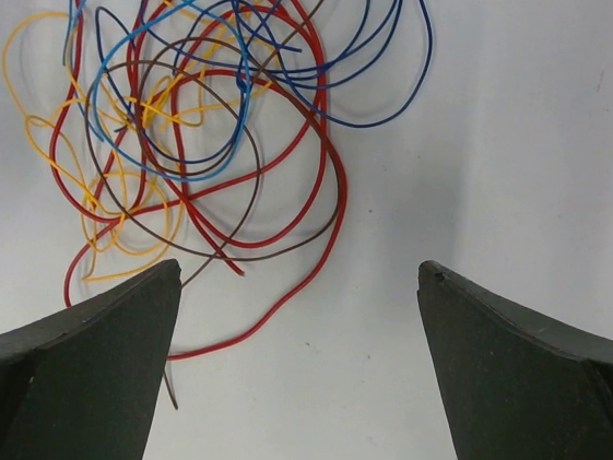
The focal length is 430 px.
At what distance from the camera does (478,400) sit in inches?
3.99

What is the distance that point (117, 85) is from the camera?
275 millimetres

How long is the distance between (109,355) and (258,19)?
0.207 m

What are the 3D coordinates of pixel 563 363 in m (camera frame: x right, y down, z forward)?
(0.041, 0.021, 0.068)

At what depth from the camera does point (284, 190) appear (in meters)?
0.248

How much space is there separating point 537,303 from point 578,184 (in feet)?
0.200

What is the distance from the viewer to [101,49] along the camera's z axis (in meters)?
0.278

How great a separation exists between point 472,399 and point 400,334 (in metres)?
0.133

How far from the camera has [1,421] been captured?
62 mm

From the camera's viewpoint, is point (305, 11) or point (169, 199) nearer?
point (305, 11)

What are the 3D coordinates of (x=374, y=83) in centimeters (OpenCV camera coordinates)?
(3.6, -7.8, 22.7)

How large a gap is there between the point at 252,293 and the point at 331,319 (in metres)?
0.051

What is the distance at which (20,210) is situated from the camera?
31.4 cm

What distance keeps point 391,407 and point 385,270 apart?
3.07 inches

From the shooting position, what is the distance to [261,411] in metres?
0.268

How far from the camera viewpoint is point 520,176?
8.26 inches

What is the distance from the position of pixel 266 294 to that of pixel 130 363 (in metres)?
0.153

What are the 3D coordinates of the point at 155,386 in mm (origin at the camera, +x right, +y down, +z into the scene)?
(-44, 46, 125)

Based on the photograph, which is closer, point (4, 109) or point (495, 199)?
point (495, 199)

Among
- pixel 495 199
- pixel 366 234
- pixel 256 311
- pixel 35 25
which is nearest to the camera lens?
pixel 495 199

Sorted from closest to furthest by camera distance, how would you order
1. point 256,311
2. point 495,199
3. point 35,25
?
point 495,199 < point 256,311 < point 35,25

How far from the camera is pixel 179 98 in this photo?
10.29 inches

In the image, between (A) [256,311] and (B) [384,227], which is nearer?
(B) [384,227]
